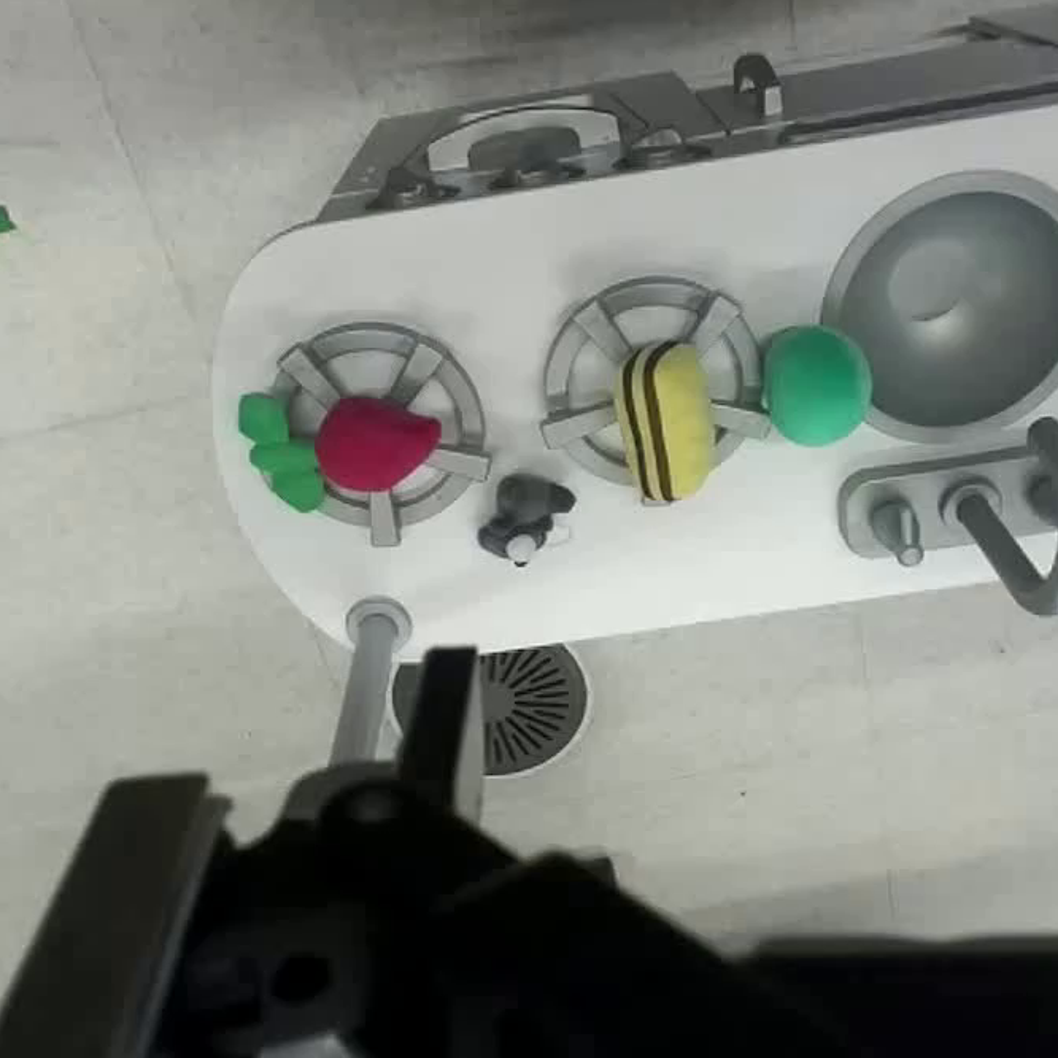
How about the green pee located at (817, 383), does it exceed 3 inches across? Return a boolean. false
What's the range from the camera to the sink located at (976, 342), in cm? 70.0 centimeters
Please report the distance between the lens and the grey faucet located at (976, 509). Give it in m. 0.715 meters
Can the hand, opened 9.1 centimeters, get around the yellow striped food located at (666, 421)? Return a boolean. true
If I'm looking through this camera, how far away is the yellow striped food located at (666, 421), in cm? 64.0 centimeters
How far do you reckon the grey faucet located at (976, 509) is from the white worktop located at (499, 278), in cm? 32.0 centimeters
